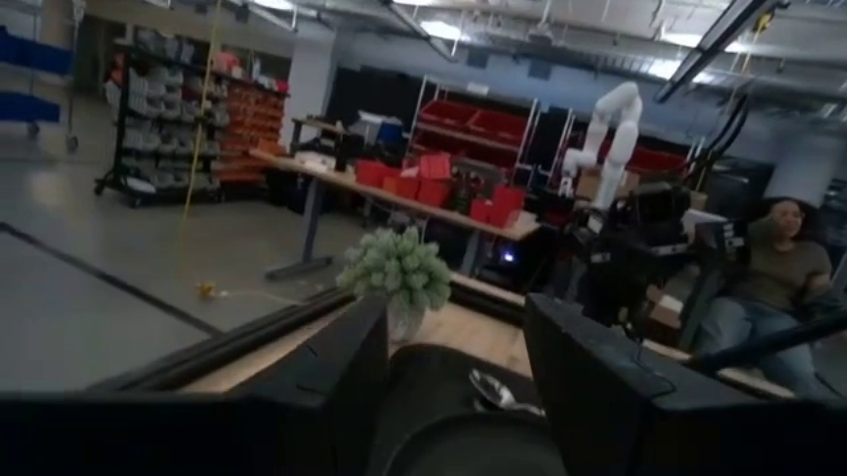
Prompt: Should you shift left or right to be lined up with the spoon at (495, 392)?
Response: right

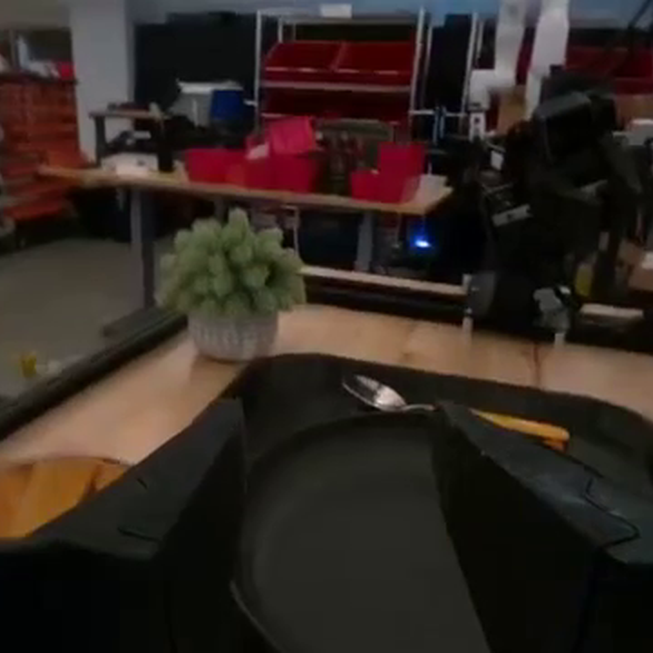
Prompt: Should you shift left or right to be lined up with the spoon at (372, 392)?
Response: right

